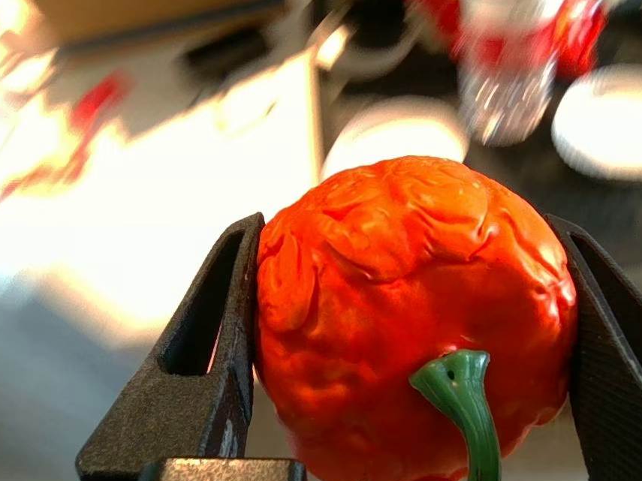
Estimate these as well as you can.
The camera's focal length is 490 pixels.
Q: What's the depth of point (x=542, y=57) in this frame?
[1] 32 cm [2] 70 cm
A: [1]
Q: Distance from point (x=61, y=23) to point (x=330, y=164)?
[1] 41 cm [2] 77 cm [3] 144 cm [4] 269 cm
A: [1]
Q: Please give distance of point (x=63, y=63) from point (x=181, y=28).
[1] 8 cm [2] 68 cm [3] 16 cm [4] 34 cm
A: [3]
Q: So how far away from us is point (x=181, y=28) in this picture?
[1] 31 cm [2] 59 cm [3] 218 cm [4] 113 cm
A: [2]
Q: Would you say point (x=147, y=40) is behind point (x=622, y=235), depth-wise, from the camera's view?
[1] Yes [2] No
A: [1]
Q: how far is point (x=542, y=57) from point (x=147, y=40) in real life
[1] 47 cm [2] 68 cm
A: [1]
